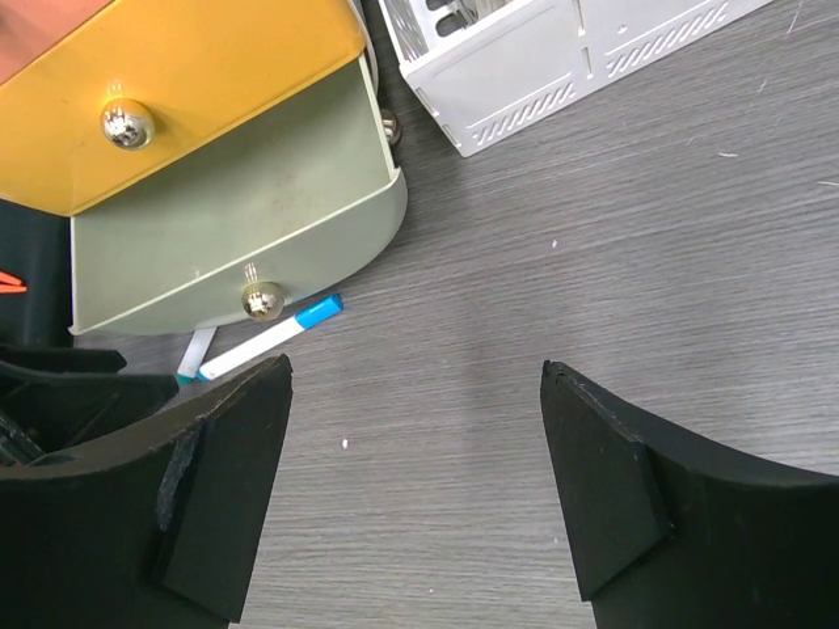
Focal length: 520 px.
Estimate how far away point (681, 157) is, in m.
0.267
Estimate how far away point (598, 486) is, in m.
0.103
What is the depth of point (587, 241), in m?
0.279
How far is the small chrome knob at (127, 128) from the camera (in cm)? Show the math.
True size ≈ 2.1 cm
Edges: (127, 100), (127, 148)
Size in pixels = 148 - 100 = 48 px
Depth = focal length × true size / size in pixels = 520 × 2.1 / 48 = 22.8 cm
